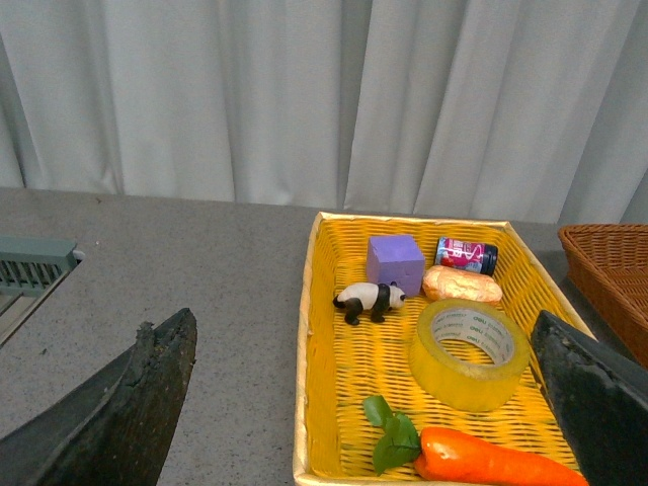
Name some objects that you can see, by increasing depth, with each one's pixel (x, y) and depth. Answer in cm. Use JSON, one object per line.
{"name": "orange toy carrot", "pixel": [441, 454], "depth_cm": 31.9}
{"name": "yellow tape roll", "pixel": [460, 385], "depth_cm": 37.5}
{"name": "yellow bin", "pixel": [339, 365], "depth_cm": 42.9}
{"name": "toy panda", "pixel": [356, 298], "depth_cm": 46.8}
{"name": "bread roll", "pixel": [439, 281], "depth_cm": 49.3}
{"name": "purple cube", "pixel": [397, 258], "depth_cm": 49.4}
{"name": "gray dish rack", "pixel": [30, 268], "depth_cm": 59.1}
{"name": "brown wicker basket", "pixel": [609, 263], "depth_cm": 60.1}

